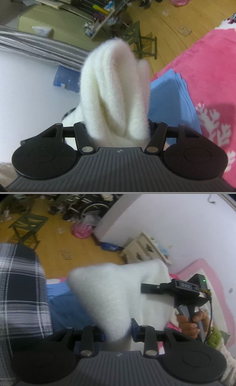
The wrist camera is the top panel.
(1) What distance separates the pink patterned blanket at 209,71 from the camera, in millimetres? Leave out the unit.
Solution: 169
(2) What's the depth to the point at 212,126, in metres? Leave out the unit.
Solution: 0.144
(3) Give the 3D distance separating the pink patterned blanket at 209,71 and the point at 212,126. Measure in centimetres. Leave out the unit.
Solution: 11.2
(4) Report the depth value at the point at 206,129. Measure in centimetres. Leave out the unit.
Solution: 15.3
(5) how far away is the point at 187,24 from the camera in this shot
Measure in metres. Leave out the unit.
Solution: 0.749
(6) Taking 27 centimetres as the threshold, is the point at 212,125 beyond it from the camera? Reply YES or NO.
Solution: NO
